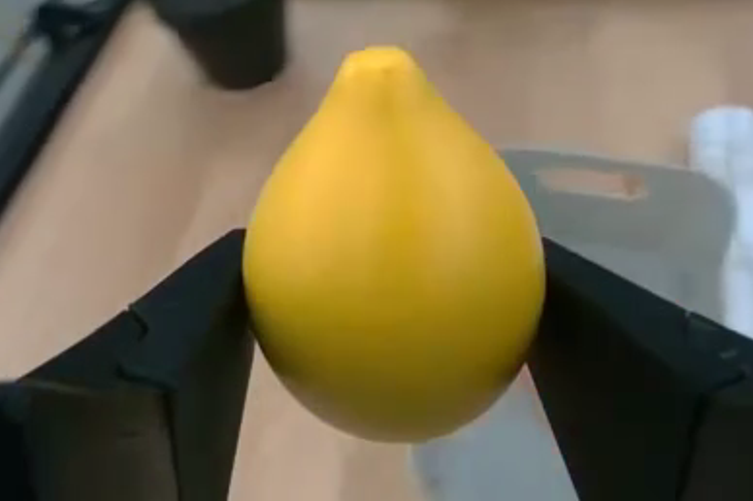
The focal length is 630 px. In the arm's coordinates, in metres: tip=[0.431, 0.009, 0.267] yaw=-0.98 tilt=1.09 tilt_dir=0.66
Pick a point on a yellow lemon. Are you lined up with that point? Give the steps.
Yellow lemon: at (396, 265)
Spot straight below the gripper: (396, 266)
Error right in the image ~ 0.002 m
Error up in the image ~ -0.019 m
Image right, in the arm's axes = (cos(yaw), sin(yaw)) = (cos(-0.98), sin(-0.98)) = (0.557, -0.830)
Image up, in the arm's axes = (-sin(yaw), cos(yaw)) = (0.830, 0.557)
Move = error right * image right + error up * image up = 0.002 * (0.557, -0.830) + (-0.019) * (0.830, 0.557) = (-0.015, -0.012) m
Target = tip + move = (0.431, 0.009) + (-0.015, -0.012) = (0.416, -0.003) m
Distance to move = sqrt((-0.015)**2 + (-0.012)**2) = 0.019 m
Lined up (within 0.02 m)? 0.019 < 0.02, so yes
